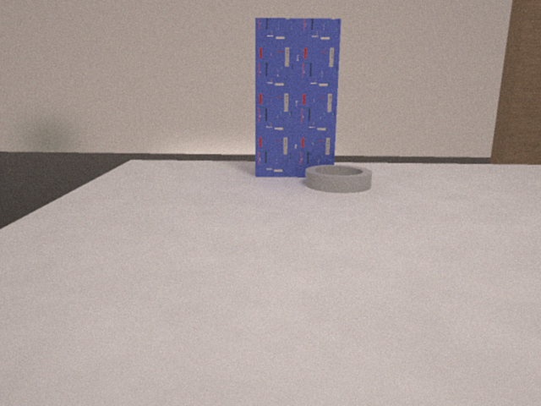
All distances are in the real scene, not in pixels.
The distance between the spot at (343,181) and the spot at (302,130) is 5 inches.
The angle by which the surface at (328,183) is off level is 90 degrees.
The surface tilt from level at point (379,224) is 0 degrees.
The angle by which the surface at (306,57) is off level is 90 degrees.
